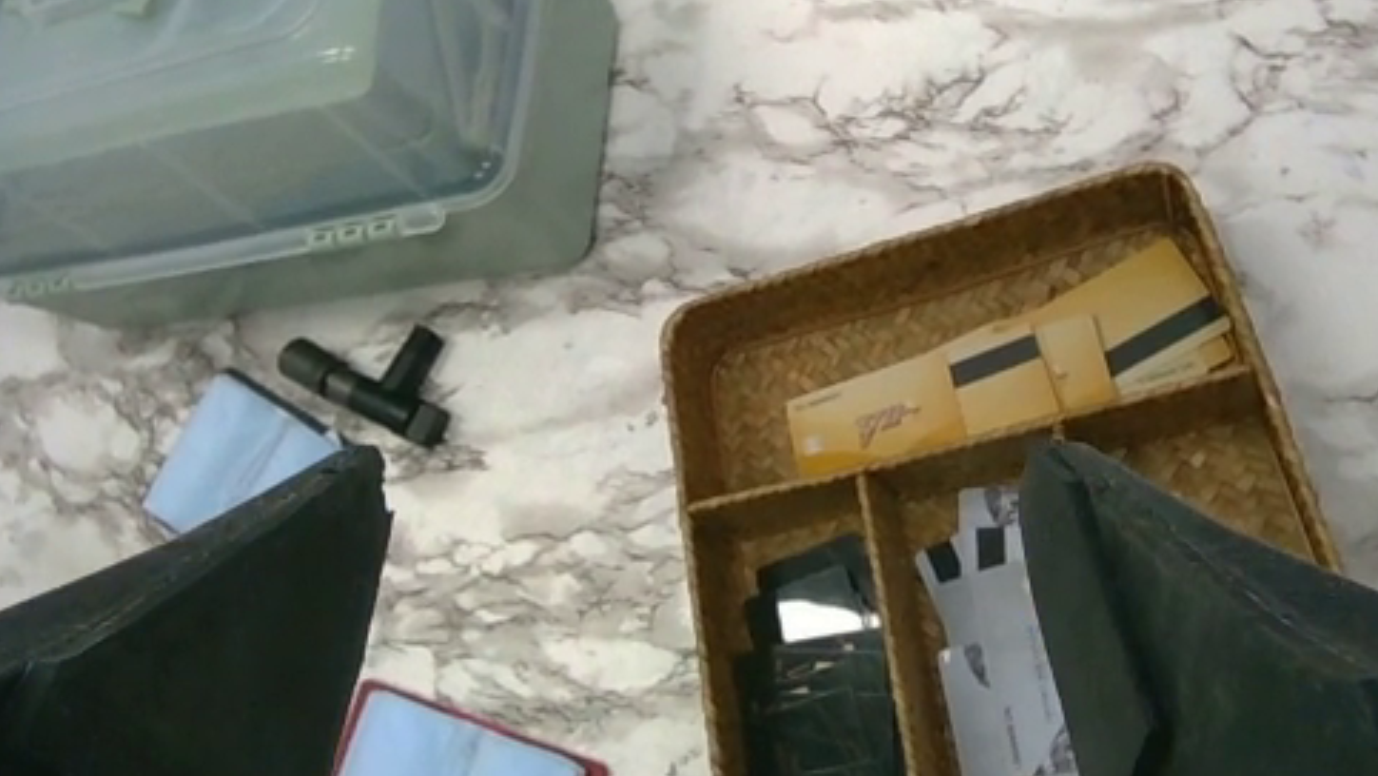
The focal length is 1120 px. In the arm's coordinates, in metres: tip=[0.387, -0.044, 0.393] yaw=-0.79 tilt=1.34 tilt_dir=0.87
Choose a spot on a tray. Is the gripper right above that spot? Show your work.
Tray: pixel (754, 343)
Going straight down, the gripper lands at: (1076, 733)
Gap right in the picture ≈ -0.136 m
Gap up in the picture ≈ 0.197 m
Picture right, in the arm's axes = (cos(yaw), sin(yaw)) = (cos(-0.79), sin(-0.79)) = (0.704, -0.710)
Picture up, in the arm's axes = (-sin(yaw), cos(yaw)) = (0.710, 0.704)
Move = gap right × picture right + gap up × picture up = -0.136 × (0.704, -0.710) + 0.197 × (0.710, 0.704) = (0.044, 0.235) m
New position = tip + move = (0.387, -0.044) + (0.044, 0.235) = (0.431, 0.191) m
Distance to move = √(0.044² + 0.235²) = 0.239 m
Lined up (within 0.02 m)? 0.239 ≥ 0.02, so no
